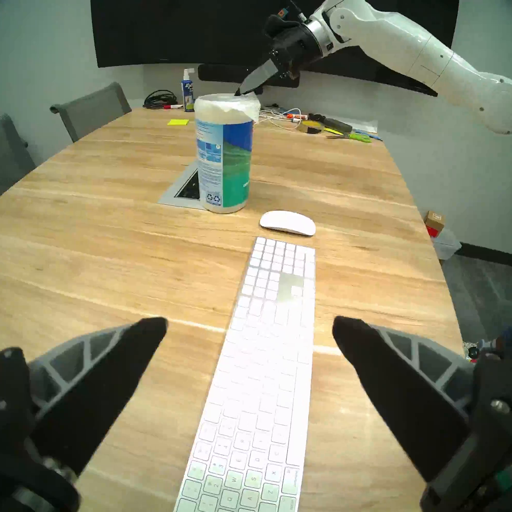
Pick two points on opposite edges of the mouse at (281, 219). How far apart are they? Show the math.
True span ≈ 11.2 cm
Edge pixels: (261, 216), (315, 226)
Span in pixels = √((315 − 261)² + (226 − 216)²) = 55 px
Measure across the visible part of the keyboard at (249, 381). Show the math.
True span ≈ 11.4 cm
Edge pixels: (215, 371), (309, 399)
Span in pixels = √((309 − 215)² + (399 − 371)²) = 98 px
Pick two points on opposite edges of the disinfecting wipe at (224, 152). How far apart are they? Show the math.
True span ≈ 10.1 cm
Edge pixels: (197, 154), (251, 152)
Span in pixels = √((251 − 197)² + (154 − 152)²) = 54 px
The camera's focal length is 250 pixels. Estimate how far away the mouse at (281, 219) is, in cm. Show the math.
Distance from the camera = focal length × true span ÷ span in pixels = 250 × 11.2 ÷ 55 = 50.9 cm
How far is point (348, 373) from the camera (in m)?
0.303
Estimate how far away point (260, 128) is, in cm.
98.1
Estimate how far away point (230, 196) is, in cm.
50.6
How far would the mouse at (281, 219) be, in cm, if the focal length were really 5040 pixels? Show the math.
Distance from the camera = focal length × true span ÷ span in pixels = 5040 × 11.2 ÷ 55 = 1026.3 cm
